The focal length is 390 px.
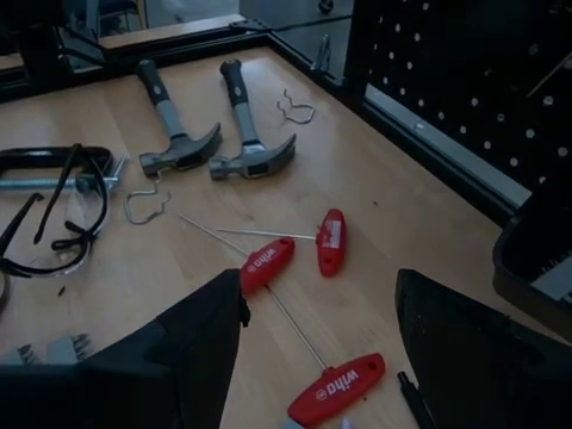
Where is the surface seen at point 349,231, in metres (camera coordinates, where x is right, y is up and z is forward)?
(0.063, -0.017, 0.386)

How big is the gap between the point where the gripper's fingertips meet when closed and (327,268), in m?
0.234

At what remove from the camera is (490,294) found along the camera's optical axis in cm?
33.6

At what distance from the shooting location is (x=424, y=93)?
447 millimetres

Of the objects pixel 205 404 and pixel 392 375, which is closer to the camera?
pixel 205 404

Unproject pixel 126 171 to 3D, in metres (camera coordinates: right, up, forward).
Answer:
(-0.185, 0.051, 0.445)

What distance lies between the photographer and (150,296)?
0.327 m

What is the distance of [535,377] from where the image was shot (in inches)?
2.17

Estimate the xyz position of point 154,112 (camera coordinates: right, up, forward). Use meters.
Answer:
(-0.186, 0.144, 0.540)

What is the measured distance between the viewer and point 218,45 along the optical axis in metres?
0.677

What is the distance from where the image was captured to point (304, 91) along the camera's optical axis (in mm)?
588

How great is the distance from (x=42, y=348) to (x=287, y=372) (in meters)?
0.190

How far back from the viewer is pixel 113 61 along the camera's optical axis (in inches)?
24.32

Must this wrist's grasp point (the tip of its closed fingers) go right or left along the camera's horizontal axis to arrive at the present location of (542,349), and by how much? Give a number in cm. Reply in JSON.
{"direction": "right", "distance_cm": 3.3}

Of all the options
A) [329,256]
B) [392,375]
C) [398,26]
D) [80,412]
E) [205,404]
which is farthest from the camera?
[398,26]

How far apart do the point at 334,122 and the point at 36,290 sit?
0.396 m

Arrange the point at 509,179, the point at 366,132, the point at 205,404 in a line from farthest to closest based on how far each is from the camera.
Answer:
the point at 366,132
the point at 509,179
the point at 205,404

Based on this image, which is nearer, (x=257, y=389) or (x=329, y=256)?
(x=257, y=389)

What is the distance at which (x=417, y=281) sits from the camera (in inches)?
3.73

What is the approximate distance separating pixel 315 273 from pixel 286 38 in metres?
0.508

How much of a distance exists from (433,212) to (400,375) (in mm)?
188

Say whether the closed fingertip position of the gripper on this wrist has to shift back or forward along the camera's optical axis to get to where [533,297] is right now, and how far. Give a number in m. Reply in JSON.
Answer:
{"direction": "forward", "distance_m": 0.126}

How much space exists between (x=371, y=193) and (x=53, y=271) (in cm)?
31.7

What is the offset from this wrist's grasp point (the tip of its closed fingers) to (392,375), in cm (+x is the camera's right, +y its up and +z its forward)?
(7.0, -10.0, 17.5)

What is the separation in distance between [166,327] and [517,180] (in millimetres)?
405

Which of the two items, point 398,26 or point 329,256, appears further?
point 398,26

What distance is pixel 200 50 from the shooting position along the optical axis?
667 millimetres
